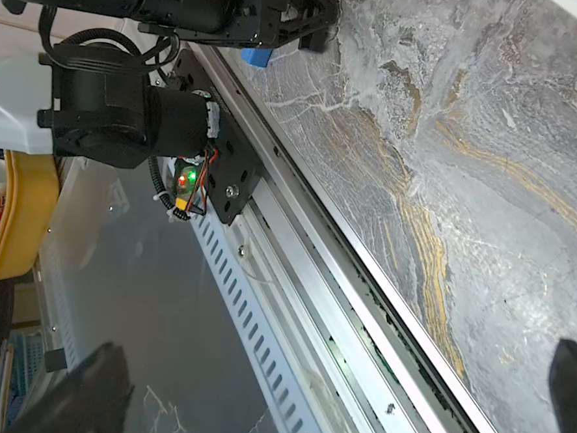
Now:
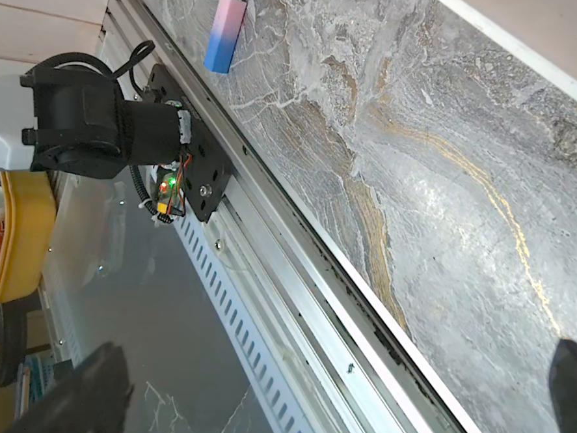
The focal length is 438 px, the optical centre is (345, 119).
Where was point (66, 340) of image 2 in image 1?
[59, 327]
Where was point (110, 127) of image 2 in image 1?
[135, 111]
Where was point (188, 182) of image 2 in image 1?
[211, 179]
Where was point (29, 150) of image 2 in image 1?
[46, 133]
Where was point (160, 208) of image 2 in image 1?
[178, 204]
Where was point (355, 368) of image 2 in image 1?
[396, 409]
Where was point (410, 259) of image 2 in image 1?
[474, 298]
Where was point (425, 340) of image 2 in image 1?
[487, 391]
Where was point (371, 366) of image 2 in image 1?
[415, 409]
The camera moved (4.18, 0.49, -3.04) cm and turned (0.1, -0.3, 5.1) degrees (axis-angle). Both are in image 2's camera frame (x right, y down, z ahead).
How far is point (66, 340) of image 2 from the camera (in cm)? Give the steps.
In image 1: (59, 327)
Lens distortion: small, but non-square pixels can throw off triangulation
Depth by eye: about 70.8 cm
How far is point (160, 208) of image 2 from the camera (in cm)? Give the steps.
In image 1: (178, 204)
Lens distortion: small, but non-square pixels can throw off triangulation
Depth by eye: about 47.1 cm
